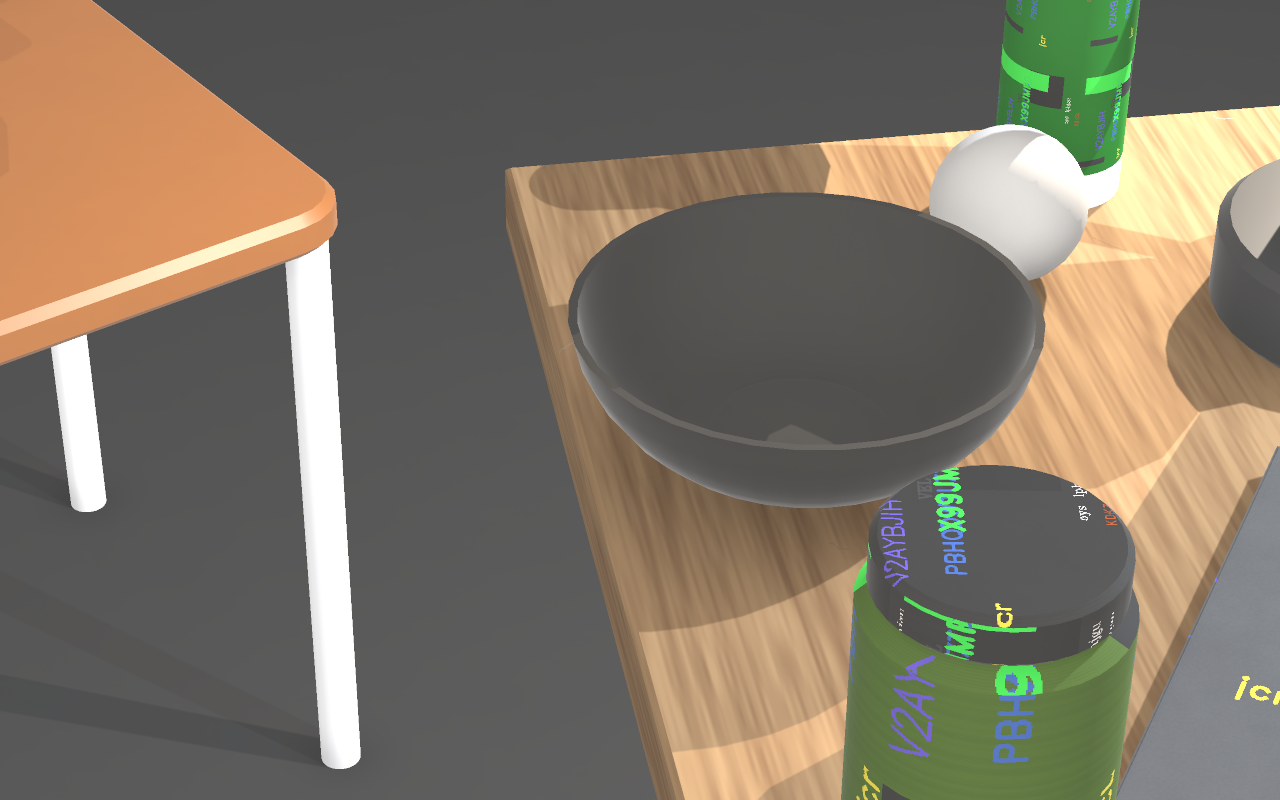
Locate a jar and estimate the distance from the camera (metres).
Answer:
[991,642], 0.678 metres

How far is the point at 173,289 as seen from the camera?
5.799 ft

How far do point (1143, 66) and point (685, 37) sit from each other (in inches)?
18.42

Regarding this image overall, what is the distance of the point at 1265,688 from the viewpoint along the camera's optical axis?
2.786 ft

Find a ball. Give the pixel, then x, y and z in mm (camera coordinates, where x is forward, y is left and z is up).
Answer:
(1014, 195), at (1016, -131, 71)

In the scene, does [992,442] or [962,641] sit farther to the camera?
[992,442]

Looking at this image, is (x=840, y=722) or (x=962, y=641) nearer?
(x=962, y=641)

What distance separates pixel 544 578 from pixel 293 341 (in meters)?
0.45

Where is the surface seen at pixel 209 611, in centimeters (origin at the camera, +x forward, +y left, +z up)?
(221.9, 32.8, -16.1)

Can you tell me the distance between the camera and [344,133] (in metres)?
2.83

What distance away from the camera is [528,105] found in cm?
288.2

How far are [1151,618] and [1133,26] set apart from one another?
0.876ft

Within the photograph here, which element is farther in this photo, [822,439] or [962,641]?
[822,439]

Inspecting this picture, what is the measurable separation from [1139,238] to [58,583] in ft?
4.40

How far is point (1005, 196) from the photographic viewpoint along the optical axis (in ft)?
3.33

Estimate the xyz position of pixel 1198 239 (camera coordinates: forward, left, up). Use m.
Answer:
(1.080, -0.207, 0.060)

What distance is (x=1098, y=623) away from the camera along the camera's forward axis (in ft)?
2.25

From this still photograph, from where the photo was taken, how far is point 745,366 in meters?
1.00

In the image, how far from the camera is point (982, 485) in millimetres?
718
